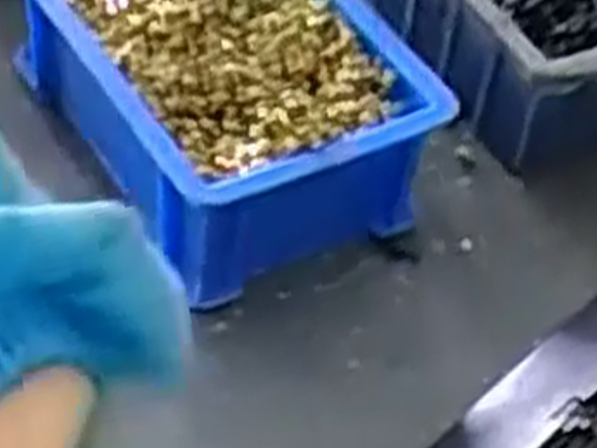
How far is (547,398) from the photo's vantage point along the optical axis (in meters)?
0.410

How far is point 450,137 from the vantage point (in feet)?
1.651

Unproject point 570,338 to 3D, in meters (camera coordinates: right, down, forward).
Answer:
(0.087, 0.037, 0.439)

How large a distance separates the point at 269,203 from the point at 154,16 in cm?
8.5

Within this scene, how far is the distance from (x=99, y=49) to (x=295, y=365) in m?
0.124

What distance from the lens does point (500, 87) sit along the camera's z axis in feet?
1.621

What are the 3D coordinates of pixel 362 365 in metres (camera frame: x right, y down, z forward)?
(0.020, 0.044, 0.424)

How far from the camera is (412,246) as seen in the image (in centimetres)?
47.0

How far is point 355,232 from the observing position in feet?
1.500

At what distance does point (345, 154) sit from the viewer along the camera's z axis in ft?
1.373

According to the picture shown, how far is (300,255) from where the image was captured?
17.82 inches

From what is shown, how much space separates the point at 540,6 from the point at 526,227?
0.085 m

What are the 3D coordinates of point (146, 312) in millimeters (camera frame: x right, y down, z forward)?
(-24, 14, 210)

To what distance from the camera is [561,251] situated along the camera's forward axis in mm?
481

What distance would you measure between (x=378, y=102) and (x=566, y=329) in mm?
95

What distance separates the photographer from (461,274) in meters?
0.468
